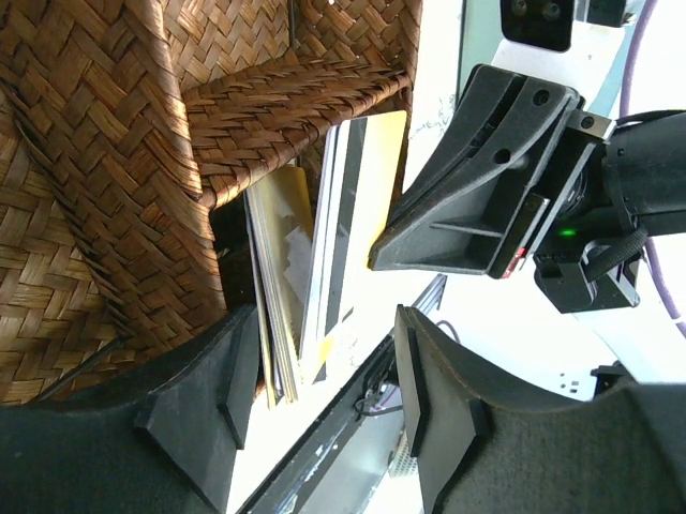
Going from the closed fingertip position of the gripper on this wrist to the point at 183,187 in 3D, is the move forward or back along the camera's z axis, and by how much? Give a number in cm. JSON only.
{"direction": "back", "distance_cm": 4.3}

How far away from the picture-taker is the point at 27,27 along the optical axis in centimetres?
10.5

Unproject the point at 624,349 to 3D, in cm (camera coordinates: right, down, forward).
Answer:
(24.0, 7.6, 35.9)

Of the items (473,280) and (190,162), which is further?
(473,280)

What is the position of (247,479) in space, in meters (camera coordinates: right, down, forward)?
(-0.091, 0.198, 0.380)

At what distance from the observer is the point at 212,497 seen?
0.325 ft

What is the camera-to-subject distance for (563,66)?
21.3 cm

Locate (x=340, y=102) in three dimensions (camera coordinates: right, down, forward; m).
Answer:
(-0.003, -0.067, 0.176)

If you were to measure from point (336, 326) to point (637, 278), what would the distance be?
27.3 centimetres

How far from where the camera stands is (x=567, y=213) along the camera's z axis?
0.280 metres

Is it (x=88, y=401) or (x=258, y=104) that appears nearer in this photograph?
(x=88, y=401)

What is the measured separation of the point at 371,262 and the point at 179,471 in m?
0.125

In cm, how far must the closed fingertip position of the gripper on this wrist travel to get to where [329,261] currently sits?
1.9

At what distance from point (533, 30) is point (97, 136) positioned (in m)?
0.212

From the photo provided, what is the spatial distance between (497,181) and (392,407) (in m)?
0.616

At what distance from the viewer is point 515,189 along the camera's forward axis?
214mm

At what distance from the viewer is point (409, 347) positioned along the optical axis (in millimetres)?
124

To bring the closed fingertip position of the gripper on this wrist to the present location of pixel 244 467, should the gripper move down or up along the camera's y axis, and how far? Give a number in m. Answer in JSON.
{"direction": "down", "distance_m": 0.163}

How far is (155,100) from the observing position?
0.313ft

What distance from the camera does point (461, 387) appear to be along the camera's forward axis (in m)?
0.077

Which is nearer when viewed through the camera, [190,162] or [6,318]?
[190,162]

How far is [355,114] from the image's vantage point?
0.170 meters

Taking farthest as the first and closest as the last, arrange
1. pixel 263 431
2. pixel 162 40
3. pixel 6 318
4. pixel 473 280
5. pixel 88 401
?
pixel 473 280 > pixel 263 431 > pixel 6 318 > pixel 162 40 > pixel 88 401

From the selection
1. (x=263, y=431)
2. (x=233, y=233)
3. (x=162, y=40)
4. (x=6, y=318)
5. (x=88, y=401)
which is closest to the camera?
(x=88, y=401)

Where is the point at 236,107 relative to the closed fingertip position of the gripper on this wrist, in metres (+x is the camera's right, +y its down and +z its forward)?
(-0.038, -0.082, 0.022)

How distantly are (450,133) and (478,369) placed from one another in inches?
6.28

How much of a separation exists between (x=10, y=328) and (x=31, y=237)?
3.5cm
